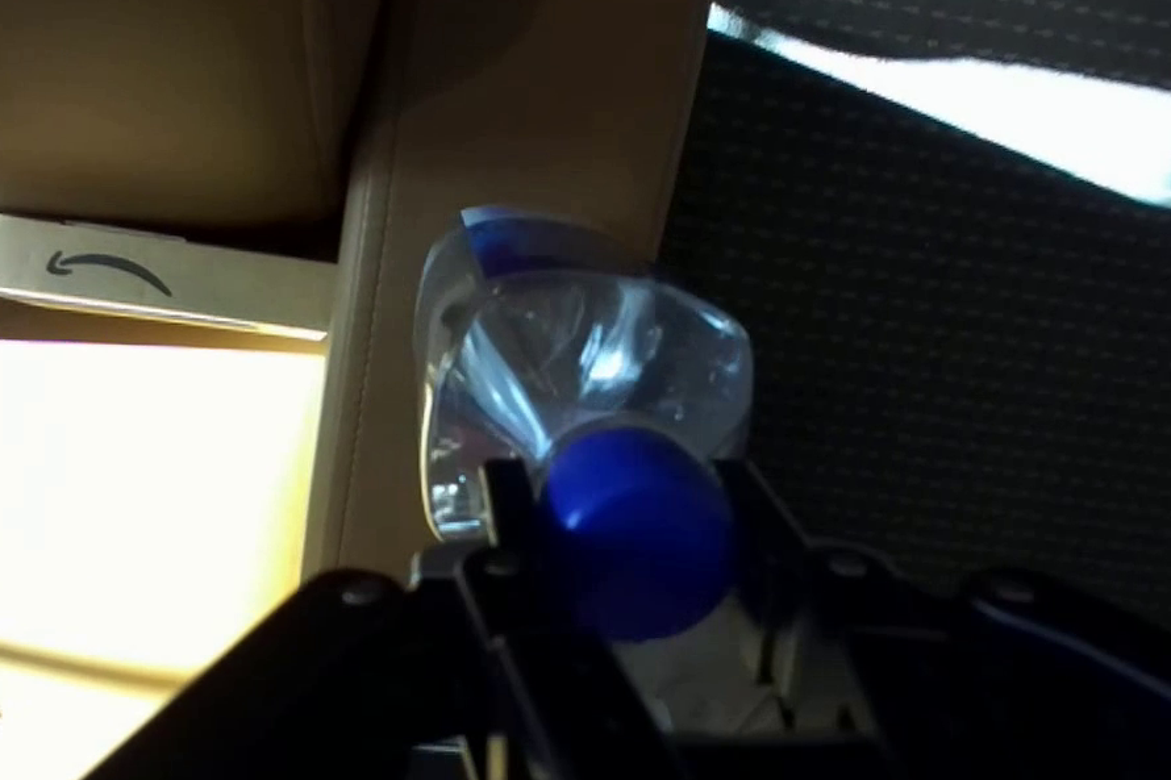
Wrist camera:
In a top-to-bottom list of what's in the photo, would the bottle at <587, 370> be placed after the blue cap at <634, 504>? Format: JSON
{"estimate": "no"}
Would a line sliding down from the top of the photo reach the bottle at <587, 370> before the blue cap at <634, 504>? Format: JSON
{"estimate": "yes"}
